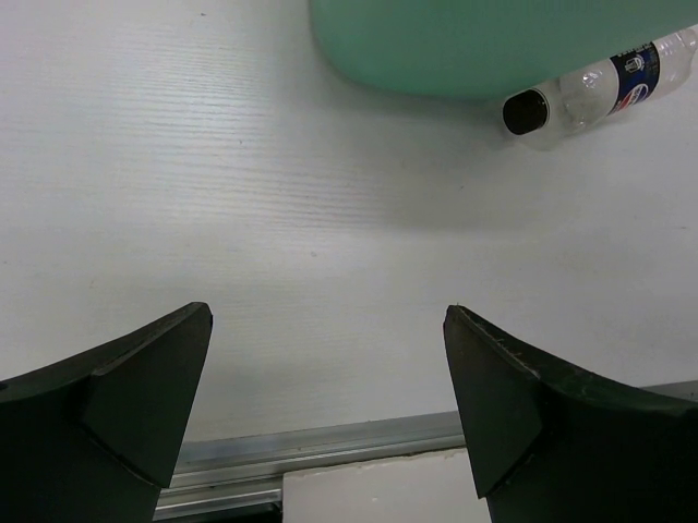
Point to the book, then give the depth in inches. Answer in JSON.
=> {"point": null, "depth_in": null}
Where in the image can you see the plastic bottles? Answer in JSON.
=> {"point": [594, 88]}
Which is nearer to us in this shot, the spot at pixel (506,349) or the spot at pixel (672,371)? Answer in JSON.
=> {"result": "spot at pixel (506,349)"}
